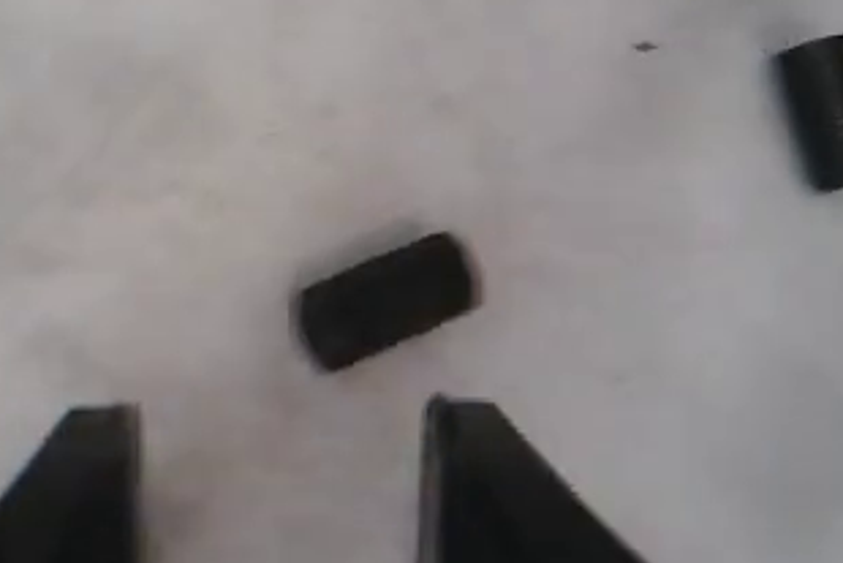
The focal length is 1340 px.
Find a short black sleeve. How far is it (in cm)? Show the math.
Position in the image: (384, 300)
Endpoints: (299, 339), (468, 263)
Apparent size = sqrt((468 - 299)**2 + (339 - 263)**2) = 185 px
Actual size ~ 3.9 cm
Distance = focal length * actual size / apparent size = 1340 * 3.9 / 185 = 28.2 cm
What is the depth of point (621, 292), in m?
0.302
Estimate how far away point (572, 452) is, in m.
0.291
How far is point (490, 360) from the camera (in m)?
0.290
